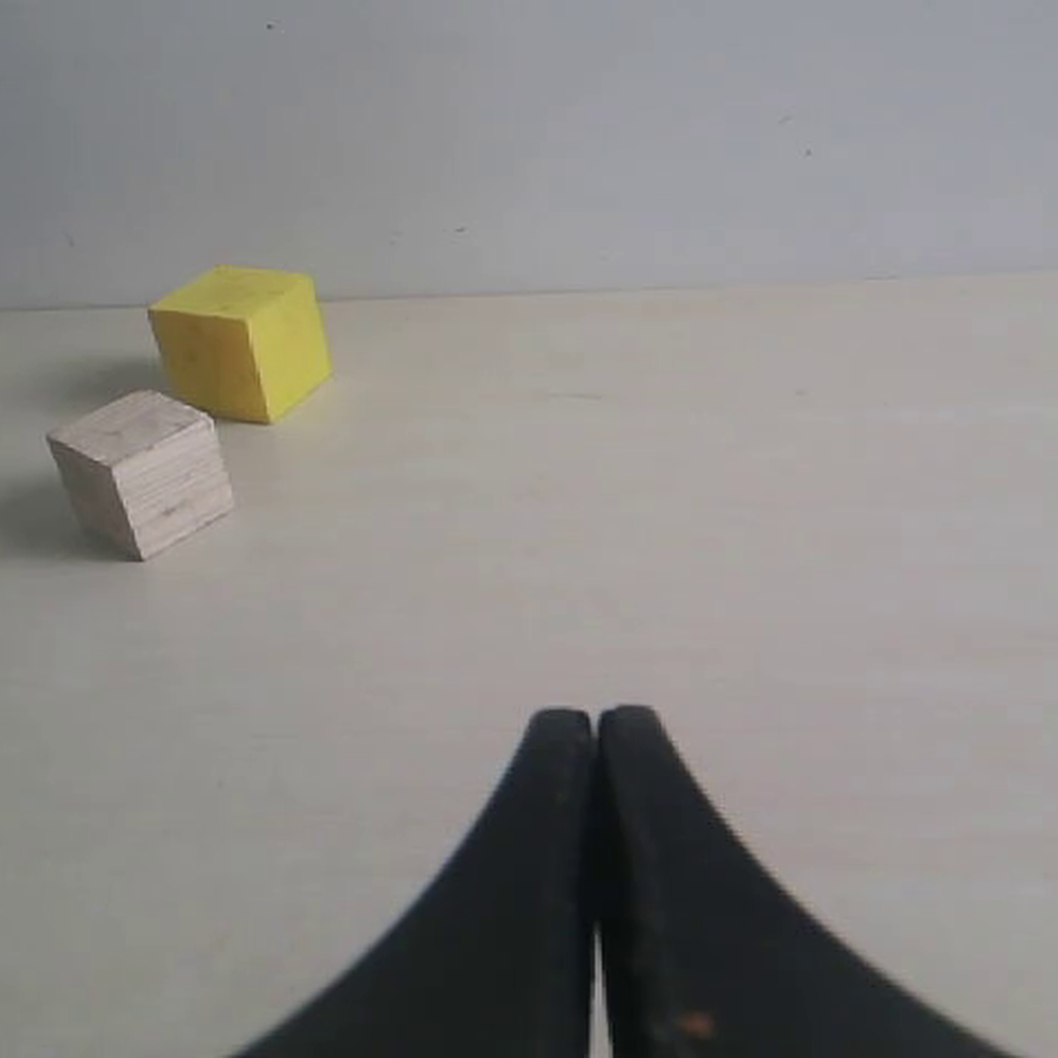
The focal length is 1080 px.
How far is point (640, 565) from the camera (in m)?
0.449
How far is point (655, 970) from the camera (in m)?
0.070
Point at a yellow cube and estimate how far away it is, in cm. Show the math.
Position in the image: (243, 351)
Opposite edges: (163, 364), (319, 325)
Apparent size = √((319 - 163)² + (364 - 325)²) = 161 px
Physical size ≈ 8.2 cm
Distance from the camera = focal length × physical size / apparent size = 1080 × 8.2 / 161 = 55.0 cm
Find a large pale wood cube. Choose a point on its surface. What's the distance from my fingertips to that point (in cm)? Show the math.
Where the fingertips would meet: pixel (594, 791), depth ≈ 12.0 cm
Large pale wood cube: pixel (139, 461), depth ≈ 45.6 cm
Ahead = object depth - fingertip depth = 45.6 - 12.0 = 33.6 cm
Right of the fingertips ≈ -18.5 cm
Down from the fingertips ≈ -4.4 cm
Distance = √(ahead² + right² + down²) = √(33.6² + (-18.5)² + (-4.4)²) = 38.6 cm
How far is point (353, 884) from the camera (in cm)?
32.7
